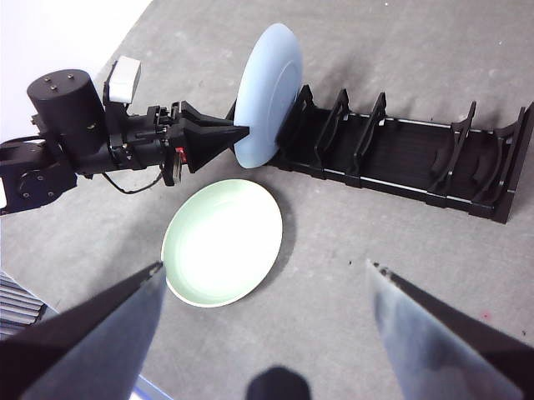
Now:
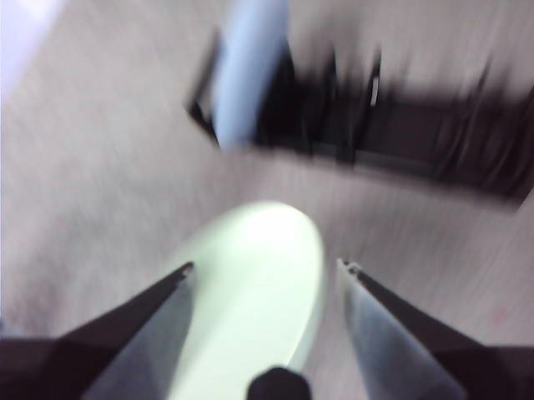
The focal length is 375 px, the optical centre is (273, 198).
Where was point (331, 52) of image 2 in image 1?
[345, 94]
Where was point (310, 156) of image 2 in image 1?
[323, 179]
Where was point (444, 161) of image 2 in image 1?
[436, 184]
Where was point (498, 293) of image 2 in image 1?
[482, 299]
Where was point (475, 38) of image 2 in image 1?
[468, 83]
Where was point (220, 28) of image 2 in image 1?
hidden
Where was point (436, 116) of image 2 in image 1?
[432, 147]
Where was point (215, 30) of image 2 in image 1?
hidden
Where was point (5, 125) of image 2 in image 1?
hidden
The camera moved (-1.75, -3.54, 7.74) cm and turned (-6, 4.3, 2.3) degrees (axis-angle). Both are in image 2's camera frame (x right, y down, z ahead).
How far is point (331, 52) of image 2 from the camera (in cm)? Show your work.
In image 1: (345, 94)
Lens distortion: small
With the camera's turn undone = (345, 94) rotated by (6, -4.3, -2.3) degrees = (313, 49)
Disparity in x = 313 - 331 = -18 px
Pixels from centre = 313 - 273 = 40 px
Depth = (focal length * move right - pixels from centre * move ahead) / disparity = (375 * (-1.75) - 40 * 7.74) / (-18) = (-656.25 - 309.6) / (-18) = -965.85 / (-18) = 53.7 cm
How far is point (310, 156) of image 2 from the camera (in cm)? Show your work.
In image 1: (323, 179)
Lens distortion: small
With the camera's turn undone = (323, 179) rotated by (6, -4.3, -2.3) degrees = (293, 138)
Disparity in y = 138 - 156 = -18 px
Pixels from centre = 138 - 198 = -60 px
Depth = (focal length * move down - pixels from centre * move ahead) / disparity = (375 * (-3.54) - (-60) * 7.74) / (-18) = (-1327.5 - (-464.4)) / (-18) = -863.1 / (-18) = 48.0 cm
